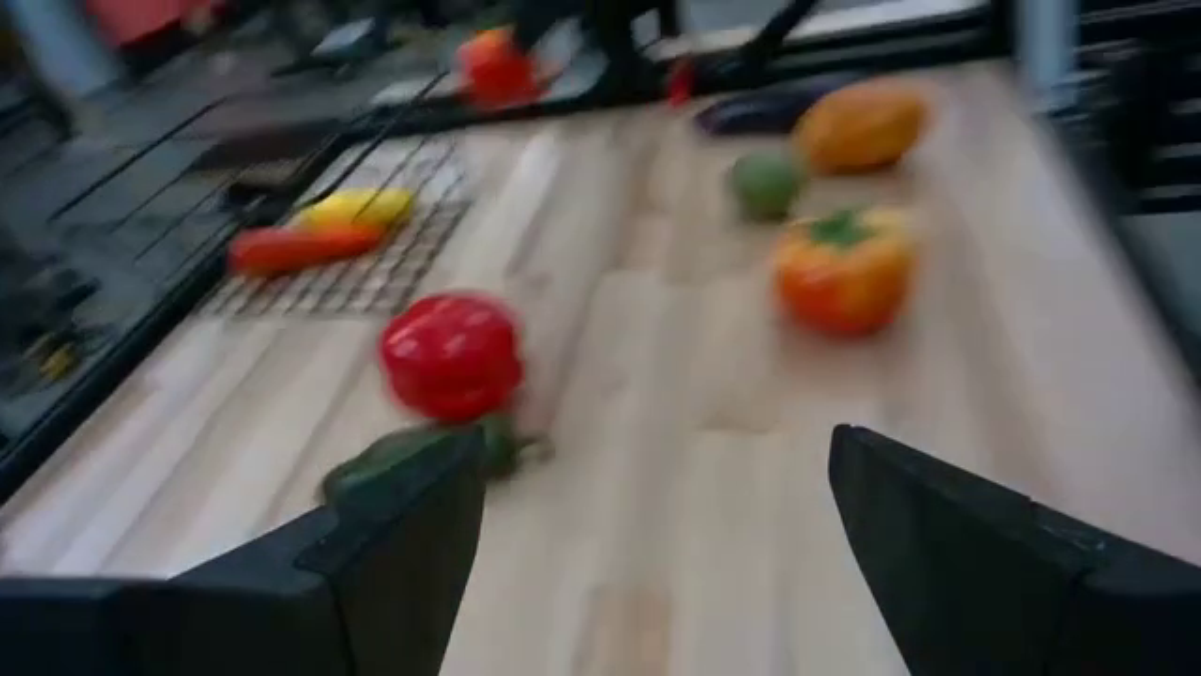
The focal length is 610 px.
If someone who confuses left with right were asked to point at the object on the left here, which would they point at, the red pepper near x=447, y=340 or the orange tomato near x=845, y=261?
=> the orange tomato
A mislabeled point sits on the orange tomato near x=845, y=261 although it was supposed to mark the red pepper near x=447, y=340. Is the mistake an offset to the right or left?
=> right
